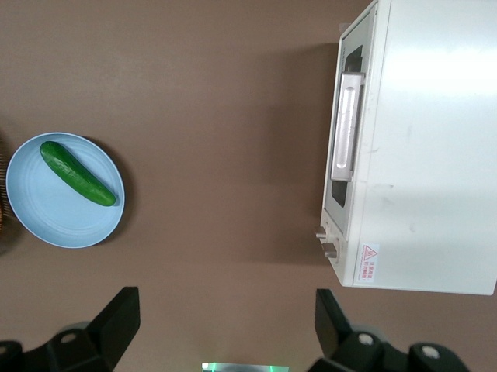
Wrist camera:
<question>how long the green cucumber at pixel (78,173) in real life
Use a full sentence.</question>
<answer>Along its longest axis, the green cucumber at pixel (78,173) measures 16.1 cm.</answer>
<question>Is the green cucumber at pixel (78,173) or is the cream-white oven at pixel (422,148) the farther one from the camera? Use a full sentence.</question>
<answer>For the green cucumber at pixel (78,173) versus the cream-white oven at pixel (422,148), the deeper object is the green cucumber.</answer>
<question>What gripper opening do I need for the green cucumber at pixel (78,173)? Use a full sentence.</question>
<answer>Edge to edge, the green cucumber at pixel (78,173) spans 4.4 cm.</answer>
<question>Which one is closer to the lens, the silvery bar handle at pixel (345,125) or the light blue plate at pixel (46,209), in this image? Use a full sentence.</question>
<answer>Between the silvery bar handle at pixel (345,125) and the light blue plate at pixel (46,209), the one that comes first in depth is the silvery bar handle.</answer>
